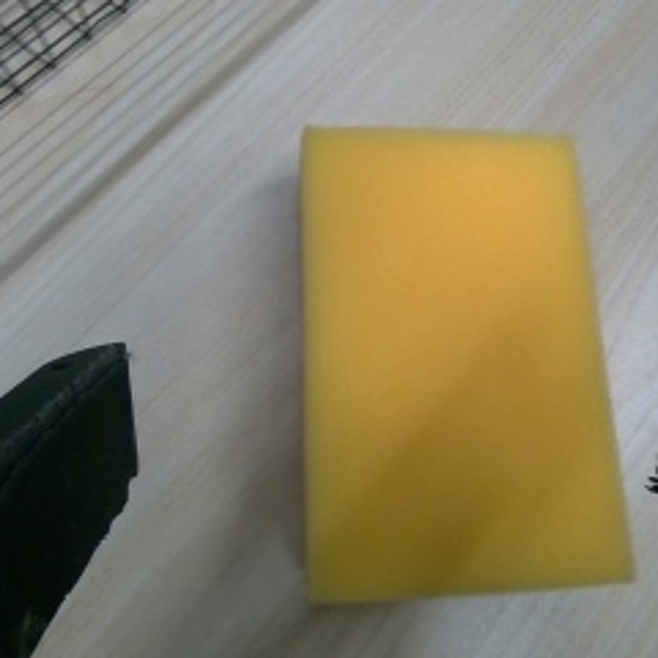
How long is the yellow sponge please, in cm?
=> Approx. 10.6cm.
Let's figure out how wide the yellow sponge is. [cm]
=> Approx. 6.8cm.
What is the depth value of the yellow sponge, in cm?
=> Approx. 12.9cm.
